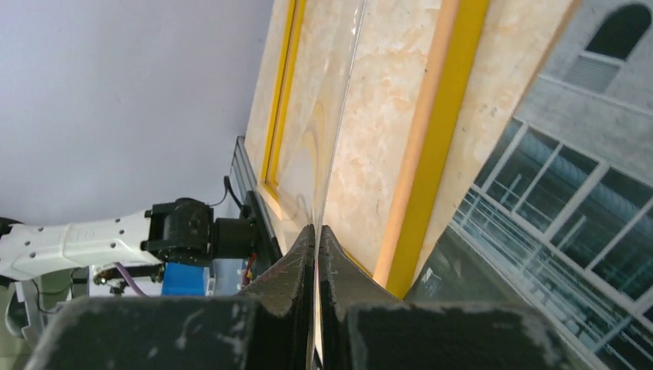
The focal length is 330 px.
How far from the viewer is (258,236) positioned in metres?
0.496

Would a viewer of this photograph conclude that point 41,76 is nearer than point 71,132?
Yes

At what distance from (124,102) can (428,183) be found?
2.138 feet

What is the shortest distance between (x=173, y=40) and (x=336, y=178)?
493 mm

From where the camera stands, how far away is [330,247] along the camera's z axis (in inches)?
4.42

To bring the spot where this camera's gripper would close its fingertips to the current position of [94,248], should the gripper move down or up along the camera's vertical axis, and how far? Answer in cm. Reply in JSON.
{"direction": "down", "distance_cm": 6.0}

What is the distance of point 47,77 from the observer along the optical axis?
0.577 m

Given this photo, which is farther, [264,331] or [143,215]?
[143,215]

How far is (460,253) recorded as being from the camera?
175mm

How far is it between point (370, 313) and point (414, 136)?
0.172 meters

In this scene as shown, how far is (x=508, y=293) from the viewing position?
14.9 cm

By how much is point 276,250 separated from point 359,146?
9.00 inches

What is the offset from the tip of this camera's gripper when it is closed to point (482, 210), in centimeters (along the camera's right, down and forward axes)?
(8.2, -0.9, 1.6)

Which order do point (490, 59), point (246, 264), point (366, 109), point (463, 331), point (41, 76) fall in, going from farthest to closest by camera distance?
point (41, 76) → point (246, 264) → point (366, 109) → point (490, 59) → point (463, 331)

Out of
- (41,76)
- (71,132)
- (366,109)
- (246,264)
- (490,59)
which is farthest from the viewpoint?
(71,132)

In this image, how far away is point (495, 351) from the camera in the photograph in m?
0.030

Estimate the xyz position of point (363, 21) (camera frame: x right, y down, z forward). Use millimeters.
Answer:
(32, -147, 295)

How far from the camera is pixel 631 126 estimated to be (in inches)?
4.54

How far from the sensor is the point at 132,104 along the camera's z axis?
644 mm

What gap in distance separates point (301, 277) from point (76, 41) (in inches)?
27.31

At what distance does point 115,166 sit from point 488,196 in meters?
0.747

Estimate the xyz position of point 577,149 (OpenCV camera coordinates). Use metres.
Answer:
(0.099, -0.015, 0.130)

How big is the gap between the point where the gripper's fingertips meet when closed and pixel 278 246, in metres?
0.317

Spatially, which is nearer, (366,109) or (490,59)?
(490,59)

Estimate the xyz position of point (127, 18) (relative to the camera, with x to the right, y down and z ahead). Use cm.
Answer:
(-34.6, -29.3, 57.1)

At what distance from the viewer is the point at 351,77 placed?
1.006 ft

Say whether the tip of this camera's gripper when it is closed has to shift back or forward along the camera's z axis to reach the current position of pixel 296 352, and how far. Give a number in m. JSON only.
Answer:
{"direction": "back", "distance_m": 0.097}
